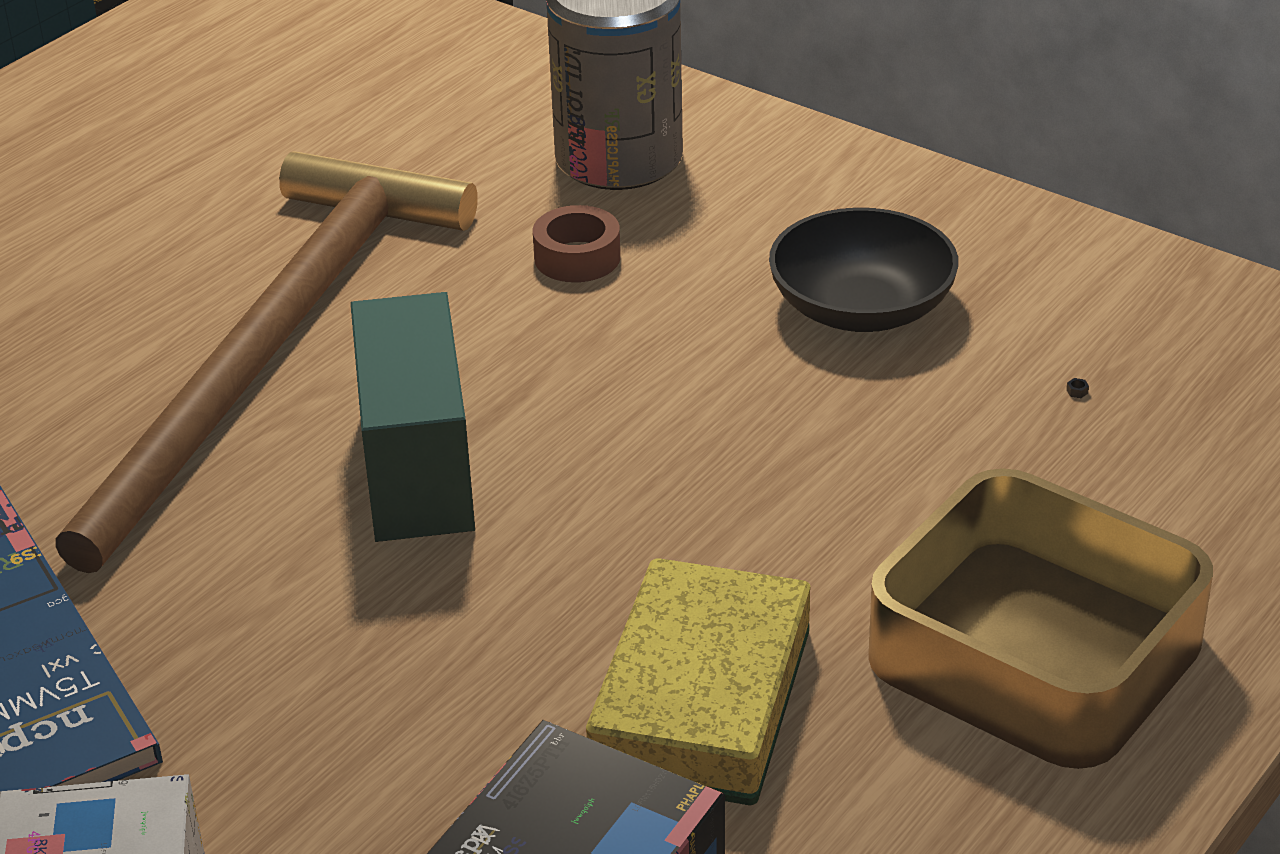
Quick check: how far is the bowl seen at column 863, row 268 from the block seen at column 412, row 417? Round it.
0.3 m
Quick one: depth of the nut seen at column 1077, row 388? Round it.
1.2 m
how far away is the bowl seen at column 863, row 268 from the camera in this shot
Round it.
1.3 m
